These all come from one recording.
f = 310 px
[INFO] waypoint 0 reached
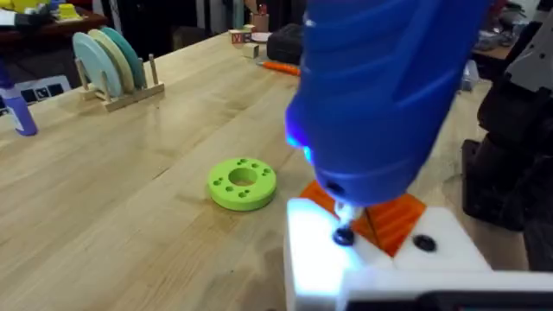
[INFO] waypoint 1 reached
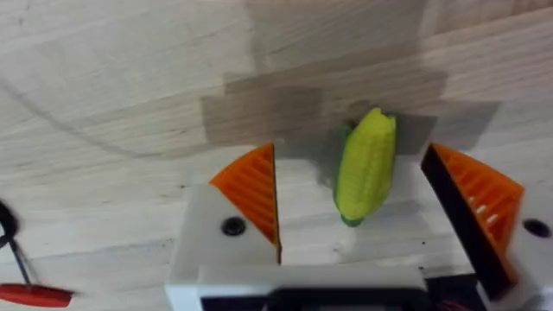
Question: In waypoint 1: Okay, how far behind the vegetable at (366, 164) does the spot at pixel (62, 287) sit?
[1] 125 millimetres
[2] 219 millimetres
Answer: [1] 125 millimetres

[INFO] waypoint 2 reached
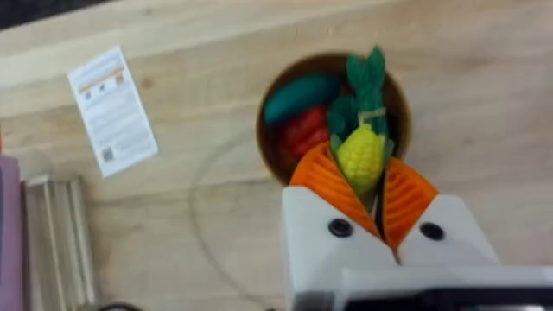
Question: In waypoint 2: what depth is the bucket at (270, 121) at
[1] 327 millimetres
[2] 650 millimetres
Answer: [1] 327 millimetres

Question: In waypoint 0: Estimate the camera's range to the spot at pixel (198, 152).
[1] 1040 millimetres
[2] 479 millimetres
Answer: [2] 479 millimetres

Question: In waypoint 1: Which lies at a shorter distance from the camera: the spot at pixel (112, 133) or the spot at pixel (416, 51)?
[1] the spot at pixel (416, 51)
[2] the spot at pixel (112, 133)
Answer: [1] the spot at pixel (416, 51)

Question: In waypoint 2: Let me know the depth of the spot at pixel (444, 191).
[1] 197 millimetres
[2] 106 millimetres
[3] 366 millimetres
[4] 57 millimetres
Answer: [3] 366 millimetres

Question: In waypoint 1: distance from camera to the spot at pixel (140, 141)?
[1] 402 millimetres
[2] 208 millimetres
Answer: [2] 208 millimetres

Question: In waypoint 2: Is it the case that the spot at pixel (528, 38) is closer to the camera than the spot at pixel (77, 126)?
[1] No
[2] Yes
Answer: [2] Yes

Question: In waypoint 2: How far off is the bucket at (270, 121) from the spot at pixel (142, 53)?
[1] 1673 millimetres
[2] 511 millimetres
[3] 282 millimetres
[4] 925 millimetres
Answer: [3] 282 millimetres

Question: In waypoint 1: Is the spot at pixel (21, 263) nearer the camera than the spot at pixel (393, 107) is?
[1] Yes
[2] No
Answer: [2] No

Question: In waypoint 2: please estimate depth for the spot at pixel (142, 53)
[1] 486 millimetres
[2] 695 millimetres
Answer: [1] 486 millimetres

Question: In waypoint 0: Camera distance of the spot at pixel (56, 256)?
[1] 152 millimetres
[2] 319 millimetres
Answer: [2] 319 millimetres

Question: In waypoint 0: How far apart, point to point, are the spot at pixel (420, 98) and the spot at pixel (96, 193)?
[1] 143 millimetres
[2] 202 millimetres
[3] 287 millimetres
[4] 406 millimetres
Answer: [4] 406 millimetres

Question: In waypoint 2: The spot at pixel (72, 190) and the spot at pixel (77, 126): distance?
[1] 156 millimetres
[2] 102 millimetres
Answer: [2] 102 millimetres

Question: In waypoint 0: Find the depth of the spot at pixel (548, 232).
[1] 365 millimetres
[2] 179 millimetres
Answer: [1] 365 millimetres

